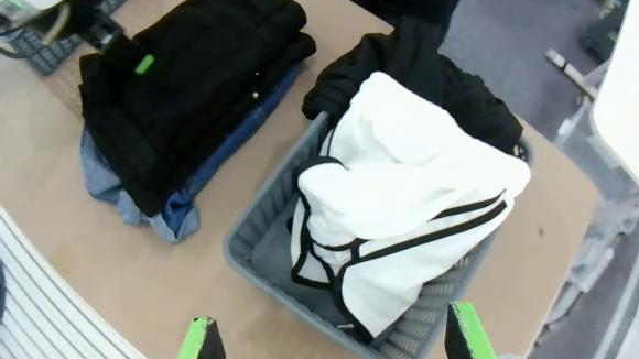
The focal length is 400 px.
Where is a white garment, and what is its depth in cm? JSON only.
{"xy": [398, 164], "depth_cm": 40.6}
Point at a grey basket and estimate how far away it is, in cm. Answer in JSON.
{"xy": [402, 350], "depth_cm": 41.1}
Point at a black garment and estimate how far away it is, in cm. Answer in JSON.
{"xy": [226, 45], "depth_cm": 46.9}
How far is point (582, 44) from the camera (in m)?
1.791
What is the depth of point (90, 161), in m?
0.440
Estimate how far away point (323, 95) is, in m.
0.400
